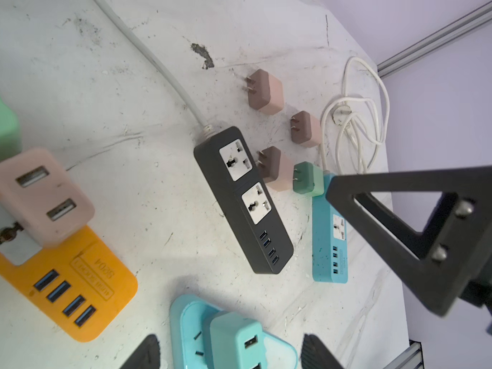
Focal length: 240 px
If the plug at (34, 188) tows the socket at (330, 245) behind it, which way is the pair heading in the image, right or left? left
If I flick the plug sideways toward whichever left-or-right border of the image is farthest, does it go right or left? right
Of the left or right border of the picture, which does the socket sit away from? left
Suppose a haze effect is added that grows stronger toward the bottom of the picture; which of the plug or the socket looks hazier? the socket
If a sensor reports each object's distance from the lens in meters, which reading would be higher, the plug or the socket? the socket
